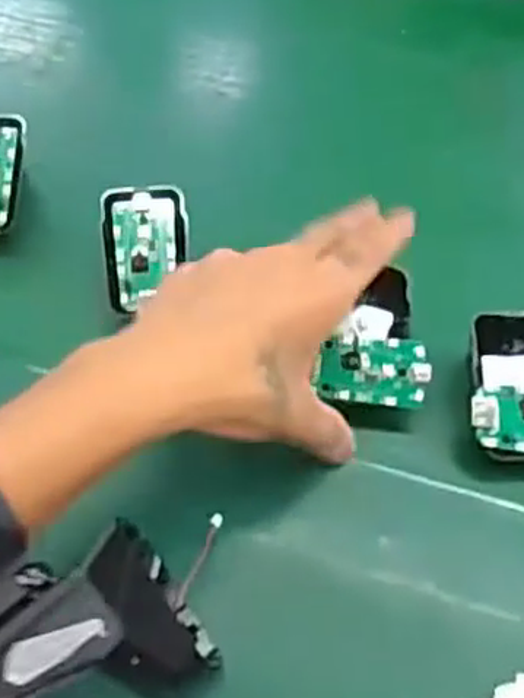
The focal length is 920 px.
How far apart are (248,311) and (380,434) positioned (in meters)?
0.129

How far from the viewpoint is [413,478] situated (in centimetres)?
44.7

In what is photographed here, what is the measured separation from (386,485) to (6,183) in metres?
0.257

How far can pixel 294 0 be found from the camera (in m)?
0.674

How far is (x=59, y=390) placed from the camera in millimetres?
328

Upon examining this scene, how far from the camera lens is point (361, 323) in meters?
0.468

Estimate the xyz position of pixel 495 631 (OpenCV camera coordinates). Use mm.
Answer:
(101, 122, 422)

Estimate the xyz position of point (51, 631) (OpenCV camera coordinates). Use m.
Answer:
(-0.070, 0.093, 0.312)

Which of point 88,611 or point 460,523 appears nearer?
point 88,611

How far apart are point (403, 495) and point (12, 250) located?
0.298 m

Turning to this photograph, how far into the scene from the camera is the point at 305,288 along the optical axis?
38.6 cm

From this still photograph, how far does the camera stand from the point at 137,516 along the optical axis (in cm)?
42.0

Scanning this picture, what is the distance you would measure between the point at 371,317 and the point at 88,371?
179mm

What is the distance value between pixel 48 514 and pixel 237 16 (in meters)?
0.484

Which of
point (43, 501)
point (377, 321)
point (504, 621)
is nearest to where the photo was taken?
point (43, 501)

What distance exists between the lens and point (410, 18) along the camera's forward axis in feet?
2.169

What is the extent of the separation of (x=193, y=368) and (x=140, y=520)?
0.103m

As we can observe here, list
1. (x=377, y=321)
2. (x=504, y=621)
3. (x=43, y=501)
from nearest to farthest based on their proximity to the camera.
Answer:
1. (x=43, y=501)
2. (x=504, y=621)
3. (x=377, y=321)

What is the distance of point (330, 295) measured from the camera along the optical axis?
394 mm

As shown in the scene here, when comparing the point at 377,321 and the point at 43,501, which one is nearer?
the point at 43,501

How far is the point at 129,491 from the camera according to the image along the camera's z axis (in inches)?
16.49

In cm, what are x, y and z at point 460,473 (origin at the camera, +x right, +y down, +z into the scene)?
(9.5, 5.9, 45.8)
